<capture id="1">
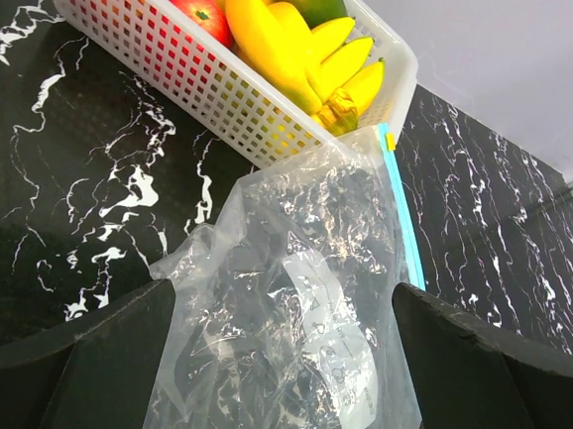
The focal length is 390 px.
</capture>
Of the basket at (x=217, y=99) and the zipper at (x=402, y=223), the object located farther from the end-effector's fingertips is the basket.
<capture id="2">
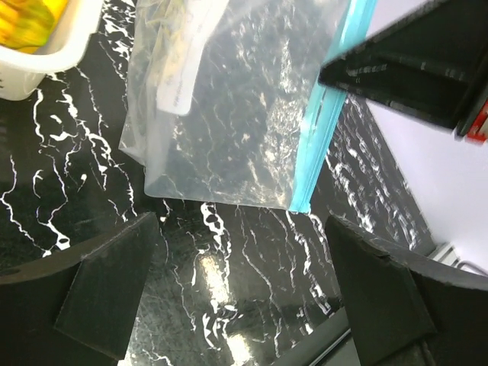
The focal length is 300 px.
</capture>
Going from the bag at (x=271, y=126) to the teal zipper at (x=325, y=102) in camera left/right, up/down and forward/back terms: 0.034 m to the right, 0.012 m up and 0.022 m back.
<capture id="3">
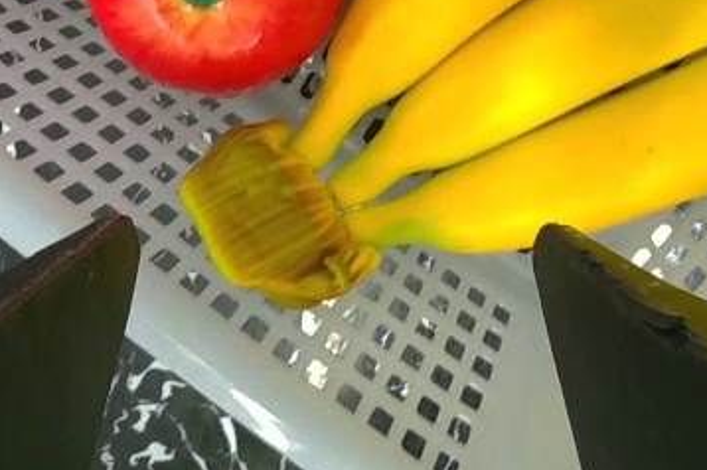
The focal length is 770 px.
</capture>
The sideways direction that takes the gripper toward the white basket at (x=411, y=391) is right.
